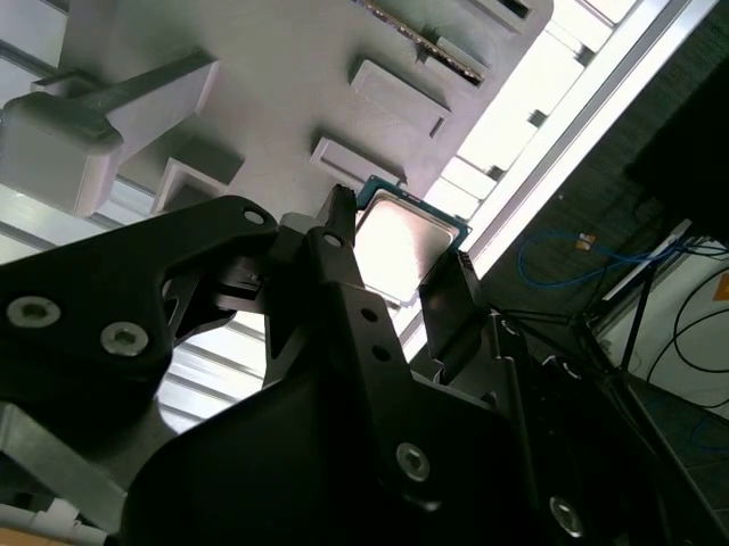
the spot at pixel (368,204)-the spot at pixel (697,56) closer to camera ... the spot at pixel (368,204)
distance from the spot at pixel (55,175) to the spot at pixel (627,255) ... 1.436 m
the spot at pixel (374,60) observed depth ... 0.243 m
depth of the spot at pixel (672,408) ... 1.613 m
